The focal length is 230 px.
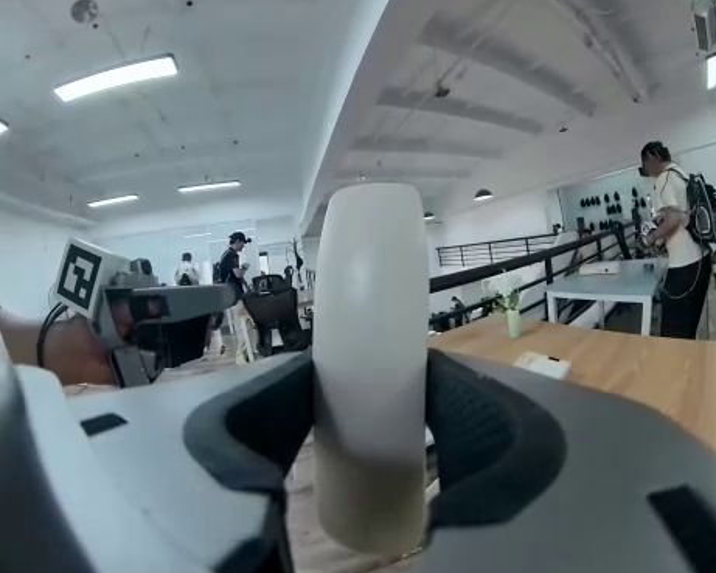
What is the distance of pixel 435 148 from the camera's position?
4994 millimetres

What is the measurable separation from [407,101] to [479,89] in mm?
1350

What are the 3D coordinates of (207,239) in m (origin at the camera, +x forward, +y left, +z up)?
(5.063, 3.631, 0.994)

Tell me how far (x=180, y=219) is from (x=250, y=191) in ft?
6.036

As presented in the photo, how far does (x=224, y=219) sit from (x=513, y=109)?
7.080 m

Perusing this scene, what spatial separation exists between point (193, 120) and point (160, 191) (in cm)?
261.7

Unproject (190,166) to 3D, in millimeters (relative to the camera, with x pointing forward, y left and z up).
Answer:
(4247, 3866, 2522)

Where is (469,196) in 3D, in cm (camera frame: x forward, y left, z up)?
(697.3, -378.6, 294.4)

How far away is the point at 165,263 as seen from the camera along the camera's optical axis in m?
4.777

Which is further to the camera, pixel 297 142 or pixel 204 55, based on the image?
pixel 297 142

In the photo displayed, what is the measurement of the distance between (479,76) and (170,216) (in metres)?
7.038

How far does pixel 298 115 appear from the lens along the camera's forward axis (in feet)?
10.805

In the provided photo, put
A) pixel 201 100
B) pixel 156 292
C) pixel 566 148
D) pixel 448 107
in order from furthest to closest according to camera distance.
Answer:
pixel 566 148, pixel 448 107, pixel 201 100, pixel 156 292

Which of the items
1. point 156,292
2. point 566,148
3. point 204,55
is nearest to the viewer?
point 156,292

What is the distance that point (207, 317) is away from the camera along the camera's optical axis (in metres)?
0.245

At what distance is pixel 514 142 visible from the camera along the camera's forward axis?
4.863m

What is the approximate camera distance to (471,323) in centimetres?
123.0

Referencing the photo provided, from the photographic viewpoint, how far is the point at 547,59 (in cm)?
177.1

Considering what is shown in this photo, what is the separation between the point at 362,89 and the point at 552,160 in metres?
6.392

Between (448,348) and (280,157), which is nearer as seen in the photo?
(448,348)

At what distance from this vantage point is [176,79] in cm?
188.3

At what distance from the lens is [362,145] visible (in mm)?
4515

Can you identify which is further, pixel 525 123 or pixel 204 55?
pixel 525 123
